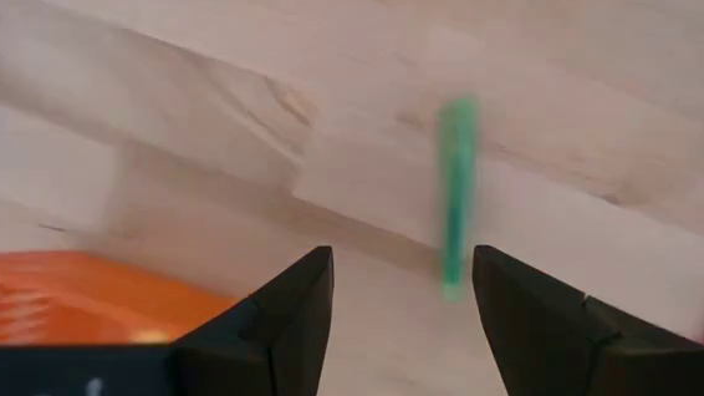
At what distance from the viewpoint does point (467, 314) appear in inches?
7.25

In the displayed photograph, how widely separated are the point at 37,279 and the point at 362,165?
13.5 cm

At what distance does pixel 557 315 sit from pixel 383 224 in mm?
119

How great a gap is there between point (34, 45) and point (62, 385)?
21.1 cm

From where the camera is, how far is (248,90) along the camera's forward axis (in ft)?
0.598

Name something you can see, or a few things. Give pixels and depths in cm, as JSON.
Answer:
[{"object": "green marker", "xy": [457, 193], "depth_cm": 17.8}]

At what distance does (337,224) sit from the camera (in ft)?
0.606

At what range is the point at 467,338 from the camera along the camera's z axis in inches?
7.29

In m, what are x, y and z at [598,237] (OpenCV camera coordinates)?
(0.111, 0.018, 0.175)

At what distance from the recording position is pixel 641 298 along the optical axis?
0.176m

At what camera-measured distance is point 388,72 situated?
0.579ft

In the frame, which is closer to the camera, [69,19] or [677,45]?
[677,45]

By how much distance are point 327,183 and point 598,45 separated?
132 mm

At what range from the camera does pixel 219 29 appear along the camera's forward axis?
0.593 feet

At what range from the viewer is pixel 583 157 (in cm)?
17.2

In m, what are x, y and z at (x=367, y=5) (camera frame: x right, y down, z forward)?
(0.007, -0.084, 0.175)
